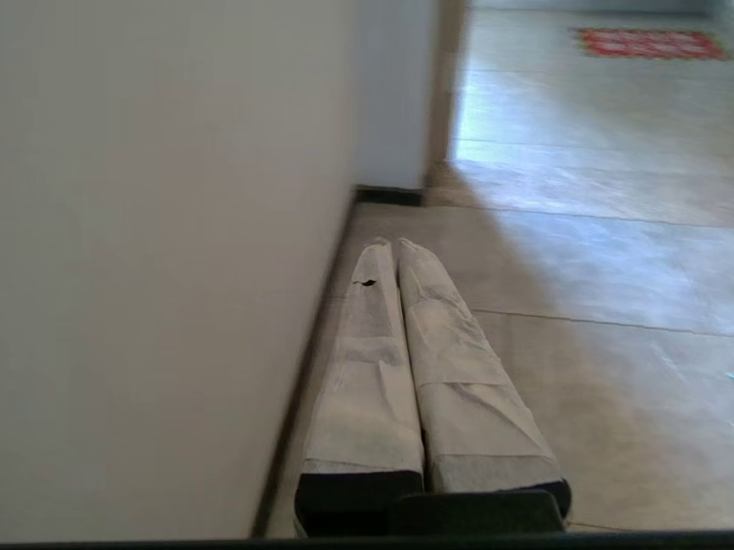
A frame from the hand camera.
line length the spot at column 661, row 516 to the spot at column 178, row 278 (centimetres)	74.1
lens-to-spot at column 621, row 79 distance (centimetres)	195.3
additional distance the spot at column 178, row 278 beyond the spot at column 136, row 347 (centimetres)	5.3
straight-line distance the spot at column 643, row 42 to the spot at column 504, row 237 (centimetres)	167.4
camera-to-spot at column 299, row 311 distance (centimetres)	82.8
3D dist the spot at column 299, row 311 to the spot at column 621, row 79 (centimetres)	176.5
